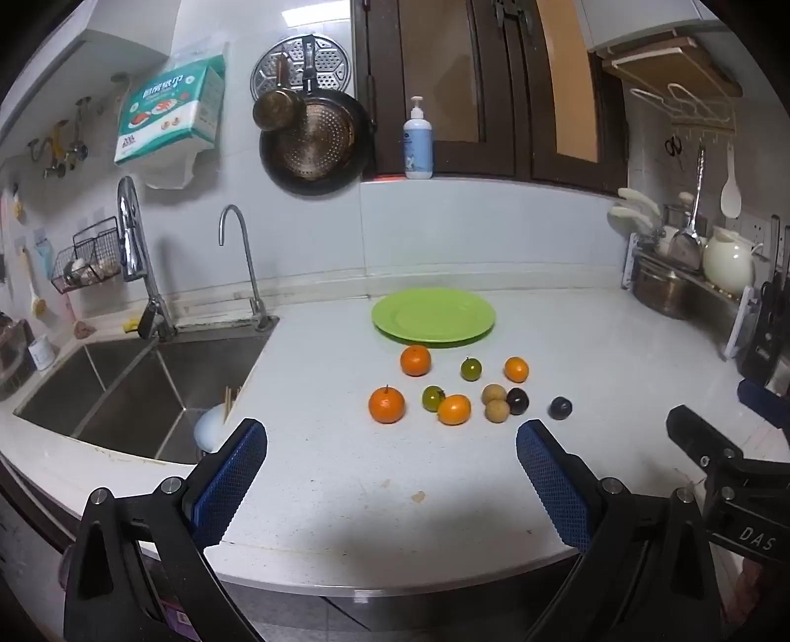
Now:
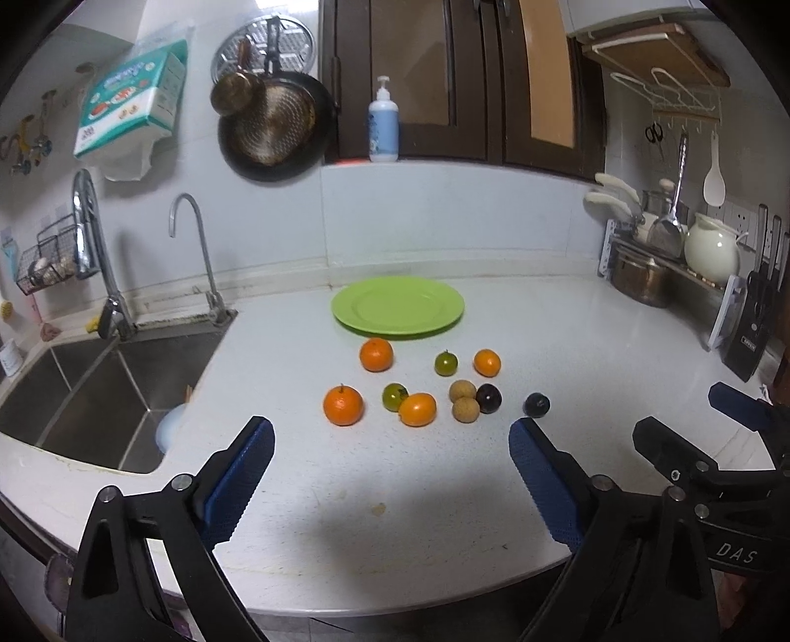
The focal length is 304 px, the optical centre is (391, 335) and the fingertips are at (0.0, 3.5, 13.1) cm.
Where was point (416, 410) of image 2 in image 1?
[453, 410]
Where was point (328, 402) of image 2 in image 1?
[373, 401]
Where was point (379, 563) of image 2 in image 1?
[418, 544]
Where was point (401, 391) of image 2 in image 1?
[440, 393]
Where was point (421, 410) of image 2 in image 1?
[458, 410]
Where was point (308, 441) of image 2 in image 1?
[354, 436]
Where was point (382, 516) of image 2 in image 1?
[422, 502]
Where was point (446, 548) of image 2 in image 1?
[478, 531]
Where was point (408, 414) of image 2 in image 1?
[445, 414]
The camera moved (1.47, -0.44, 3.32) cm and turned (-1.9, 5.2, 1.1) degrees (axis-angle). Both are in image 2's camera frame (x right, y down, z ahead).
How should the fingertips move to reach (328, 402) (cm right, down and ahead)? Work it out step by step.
Same point in image 1: (373, 401)
Lens distortion: too large to triangulate
Depth by eye ≈ 28.4 cm
Right of the camera ≈ -6.1 cm
Down from the camera ≈ 6.5 cm
Offset = (right, down, depth) − fingertips = (-6.1, 6.5, 28.4) − (0.0, 3.5, 13.1) = (-6.1, 3.0, 15.3) cm
Between the fingers? no
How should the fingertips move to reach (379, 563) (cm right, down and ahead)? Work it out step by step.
Same point in image 1: (418, 544)
Lens distortion: too large to triangulate
Depth by eye ≈ 17.2 cm
Right of the camera ≈ -0.8 cm
Down from the camera ≈ 16.2 cm
Offset = (right, down, depth) − fingertips = (-0.8, 16.2, 17.2) − (0.0, 3.5, 13.1) = (-0.8, 12.7, 4.1) cm
Between the fingers? no
